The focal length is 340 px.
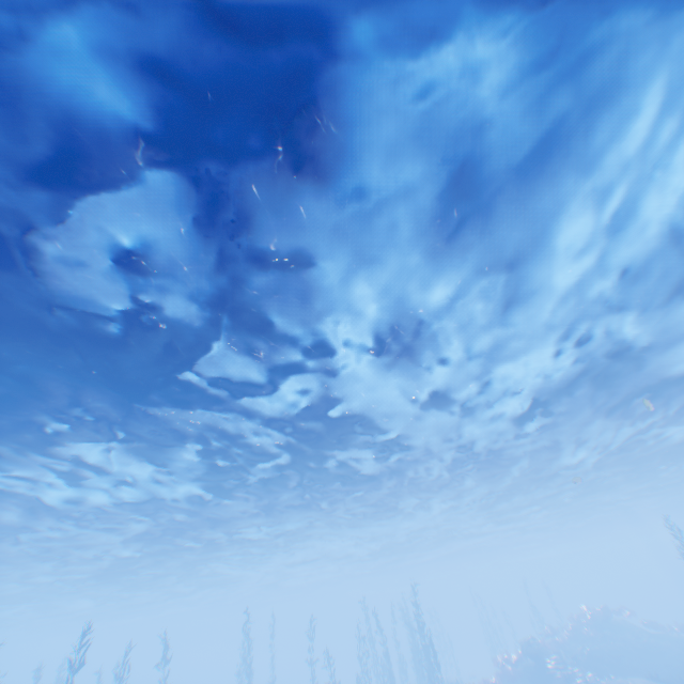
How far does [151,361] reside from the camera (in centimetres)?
1059

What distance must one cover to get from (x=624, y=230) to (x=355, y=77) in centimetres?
831

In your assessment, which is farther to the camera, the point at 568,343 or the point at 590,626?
the point at 590,626

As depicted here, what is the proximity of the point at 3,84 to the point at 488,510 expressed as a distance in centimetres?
3899

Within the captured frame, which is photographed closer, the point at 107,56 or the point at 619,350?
the point at 107,56

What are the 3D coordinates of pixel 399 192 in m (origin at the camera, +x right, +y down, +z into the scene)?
(1.27, -3.31, 7.60)

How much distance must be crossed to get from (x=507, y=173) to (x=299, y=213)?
15.4 ft

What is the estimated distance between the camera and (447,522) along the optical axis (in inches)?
1337

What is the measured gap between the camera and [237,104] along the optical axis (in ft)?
19.6

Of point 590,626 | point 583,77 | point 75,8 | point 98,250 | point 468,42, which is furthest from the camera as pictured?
point 590,626

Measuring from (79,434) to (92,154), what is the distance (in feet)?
36.8

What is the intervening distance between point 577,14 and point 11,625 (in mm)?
74512

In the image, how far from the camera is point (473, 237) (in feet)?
28.8

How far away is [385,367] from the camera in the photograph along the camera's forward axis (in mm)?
12547

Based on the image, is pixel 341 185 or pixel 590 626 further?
pixel 590 626

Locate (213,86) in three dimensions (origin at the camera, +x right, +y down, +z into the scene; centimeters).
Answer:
(-216, -429, 574)

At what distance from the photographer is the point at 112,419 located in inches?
498

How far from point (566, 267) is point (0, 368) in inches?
660

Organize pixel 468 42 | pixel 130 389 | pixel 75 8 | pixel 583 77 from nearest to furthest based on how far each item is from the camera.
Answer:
pixel 75 8 < pixel 468 42 < pixel 583 77 < pixel 130 389

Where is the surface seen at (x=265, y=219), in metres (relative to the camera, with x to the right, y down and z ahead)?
(-1.71, -2.73, 7.64)

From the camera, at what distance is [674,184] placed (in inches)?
331

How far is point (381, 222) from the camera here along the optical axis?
8.09 m

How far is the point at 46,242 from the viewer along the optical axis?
24.1ft
